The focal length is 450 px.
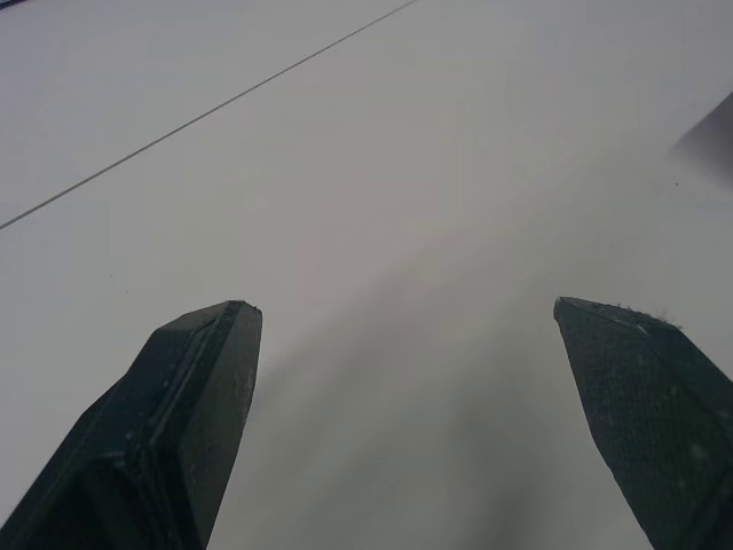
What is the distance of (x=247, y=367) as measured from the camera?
0.092 meters

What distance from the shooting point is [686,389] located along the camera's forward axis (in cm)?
6.2

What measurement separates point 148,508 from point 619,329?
0.077m

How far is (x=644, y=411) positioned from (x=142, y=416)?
2.87 inches

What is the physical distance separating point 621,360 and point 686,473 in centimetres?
2.0

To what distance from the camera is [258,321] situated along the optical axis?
101 millimetres

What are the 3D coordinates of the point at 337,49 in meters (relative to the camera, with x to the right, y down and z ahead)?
(-0.019, -0.145, 0.290)

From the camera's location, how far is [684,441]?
6.1 centimetres

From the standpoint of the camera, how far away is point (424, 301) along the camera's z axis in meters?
0.166

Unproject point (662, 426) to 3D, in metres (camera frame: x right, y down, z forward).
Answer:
(0.043, 0.022, 0.065)

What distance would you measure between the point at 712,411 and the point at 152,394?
74 millimetres

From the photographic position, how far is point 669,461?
6.4cm

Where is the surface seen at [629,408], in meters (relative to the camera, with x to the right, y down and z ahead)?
(0.043, 0.022, 0.073)

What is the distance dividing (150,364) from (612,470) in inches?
3.18

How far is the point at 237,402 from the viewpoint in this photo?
83 mm

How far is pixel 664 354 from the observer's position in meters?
0.067

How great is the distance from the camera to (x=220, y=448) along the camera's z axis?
72 millimetres
